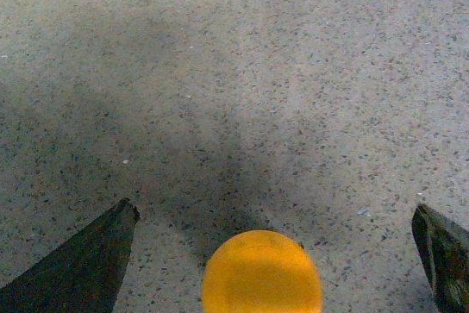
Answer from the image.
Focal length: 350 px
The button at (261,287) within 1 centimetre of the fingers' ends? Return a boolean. false
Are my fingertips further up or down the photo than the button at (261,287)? up
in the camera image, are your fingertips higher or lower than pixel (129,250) higher
